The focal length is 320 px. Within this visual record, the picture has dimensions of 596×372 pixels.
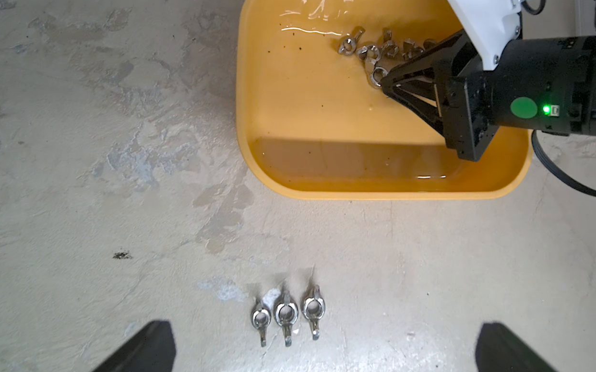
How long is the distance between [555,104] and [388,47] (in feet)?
0.527

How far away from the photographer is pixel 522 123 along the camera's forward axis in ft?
0.633

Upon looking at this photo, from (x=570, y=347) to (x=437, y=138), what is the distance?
24.8 cm

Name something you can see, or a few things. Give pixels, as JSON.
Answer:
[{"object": "yellow tub", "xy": [239, 100]}]

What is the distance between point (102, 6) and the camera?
0.272 m

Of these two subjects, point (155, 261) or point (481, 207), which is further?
point (481, 207)

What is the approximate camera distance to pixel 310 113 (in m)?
0.289

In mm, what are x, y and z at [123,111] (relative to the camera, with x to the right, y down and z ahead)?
(-139, -58, 274)

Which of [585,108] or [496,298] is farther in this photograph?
[496,298]

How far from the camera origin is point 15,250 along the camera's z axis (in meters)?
0.260

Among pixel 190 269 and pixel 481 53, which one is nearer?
pixel 481 53

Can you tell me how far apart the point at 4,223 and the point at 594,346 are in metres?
0.546

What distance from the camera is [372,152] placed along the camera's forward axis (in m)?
0.295

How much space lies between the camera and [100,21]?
0.891ft

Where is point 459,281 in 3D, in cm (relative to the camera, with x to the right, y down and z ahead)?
(15.8, 8.6, 30.6)

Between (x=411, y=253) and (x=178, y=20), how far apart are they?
28.6 centimetres

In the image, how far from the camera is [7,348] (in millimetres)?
257

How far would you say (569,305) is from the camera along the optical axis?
0.322m
